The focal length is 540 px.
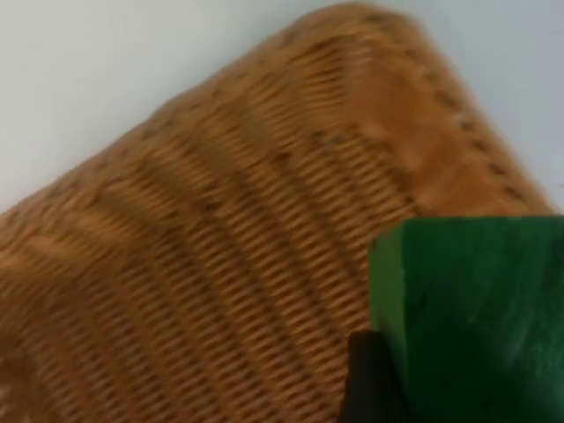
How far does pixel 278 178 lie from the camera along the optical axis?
282 millimetres

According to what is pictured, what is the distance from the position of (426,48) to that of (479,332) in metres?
0.161

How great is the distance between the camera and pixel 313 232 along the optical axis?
27.6 centimetres

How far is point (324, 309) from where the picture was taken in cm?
27.1

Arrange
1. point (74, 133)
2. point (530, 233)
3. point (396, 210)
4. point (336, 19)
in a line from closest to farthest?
point (530, 233) < point (336, 19) < point (396, 210) < point (74, 133)

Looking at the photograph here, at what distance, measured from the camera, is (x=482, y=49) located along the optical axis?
282 millimetres

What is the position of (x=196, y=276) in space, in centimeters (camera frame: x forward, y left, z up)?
(28.5, 4.7, -2.9)

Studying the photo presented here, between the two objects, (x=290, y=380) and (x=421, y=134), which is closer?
(x=421, y=134)

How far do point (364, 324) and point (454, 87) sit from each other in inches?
4.67

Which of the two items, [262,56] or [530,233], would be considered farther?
[262,56]

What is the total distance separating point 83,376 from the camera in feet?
0.958

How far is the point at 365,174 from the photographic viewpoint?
0.273m

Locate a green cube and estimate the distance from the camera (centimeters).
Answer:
(476, 318), 8.8 centimeters

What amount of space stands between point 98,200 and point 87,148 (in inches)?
3.17

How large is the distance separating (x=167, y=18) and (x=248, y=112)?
0.112 meters

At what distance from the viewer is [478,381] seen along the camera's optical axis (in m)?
0.087

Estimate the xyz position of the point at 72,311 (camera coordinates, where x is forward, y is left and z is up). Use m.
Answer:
(0.296, 0.116, -0.049)

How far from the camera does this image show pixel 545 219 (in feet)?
0.292
